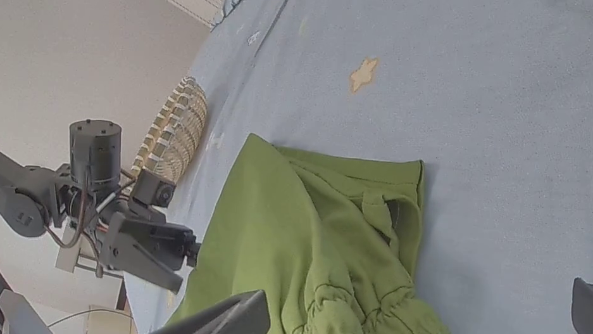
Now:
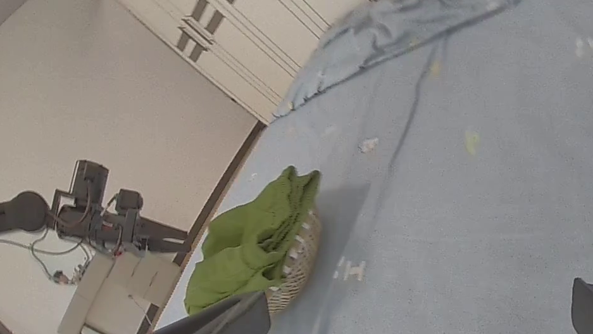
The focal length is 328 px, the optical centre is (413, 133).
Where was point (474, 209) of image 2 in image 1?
[284, 80]
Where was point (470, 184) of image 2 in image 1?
[288, 60]
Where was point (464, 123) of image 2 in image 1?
[305, 9]
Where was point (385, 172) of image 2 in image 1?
[252, 59]
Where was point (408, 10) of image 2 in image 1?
out of view
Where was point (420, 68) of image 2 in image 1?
out of view
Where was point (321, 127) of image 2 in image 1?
[234, 28]
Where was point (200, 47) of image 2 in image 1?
out of view
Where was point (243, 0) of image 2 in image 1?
out of view
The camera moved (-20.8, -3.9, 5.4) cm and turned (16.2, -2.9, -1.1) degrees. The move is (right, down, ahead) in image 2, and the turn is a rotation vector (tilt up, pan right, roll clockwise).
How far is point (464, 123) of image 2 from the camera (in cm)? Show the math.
In image 1: (305, 9)
Lens distortion: too large to triangulate
Depth ≈ 45.6 cm
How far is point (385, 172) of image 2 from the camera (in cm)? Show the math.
In image 1: (252, 59)
Lens distortion: too large to triangulate
Depth ≈ 50.3 cm
